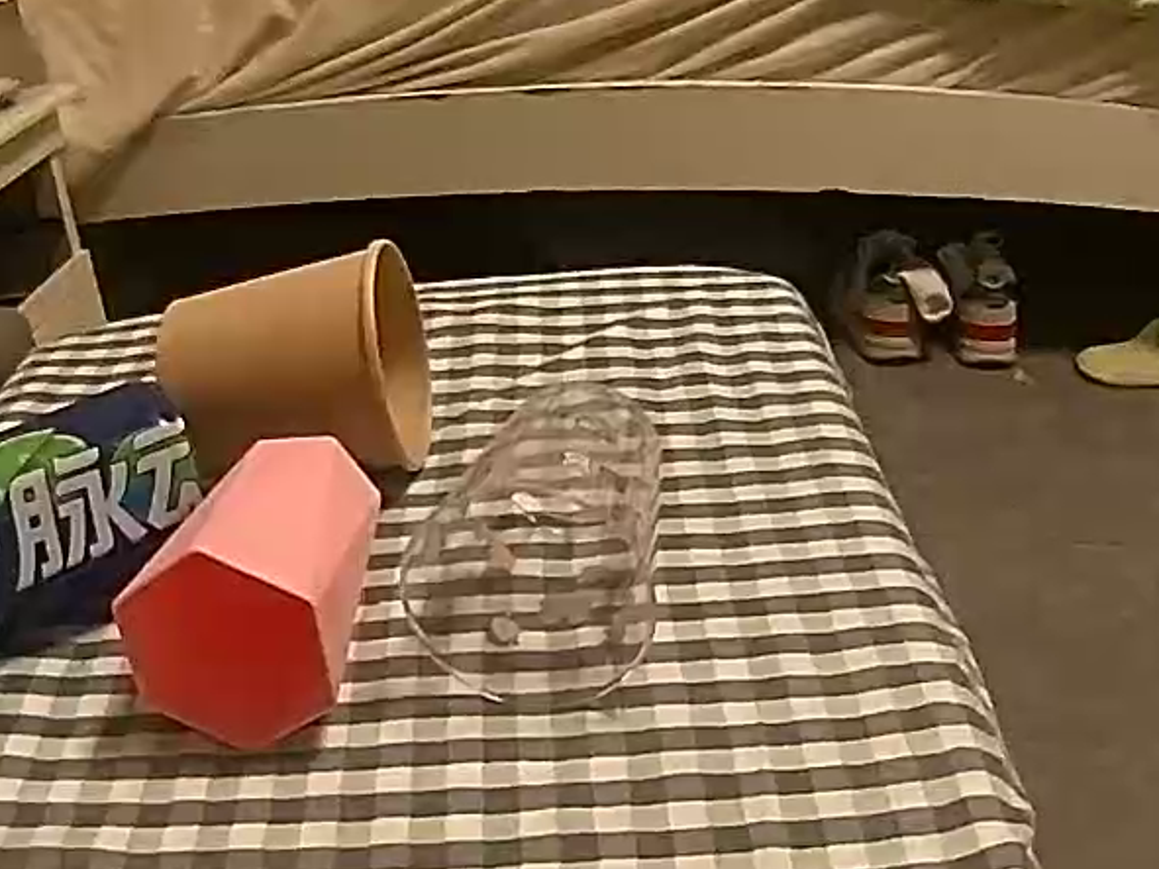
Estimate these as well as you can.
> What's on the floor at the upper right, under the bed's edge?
A pair of sneakers
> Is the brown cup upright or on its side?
On its side
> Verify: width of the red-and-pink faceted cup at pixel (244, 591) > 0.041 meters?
yes
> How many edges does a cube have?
Twelve
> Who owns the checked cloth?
Can't tell from the photo
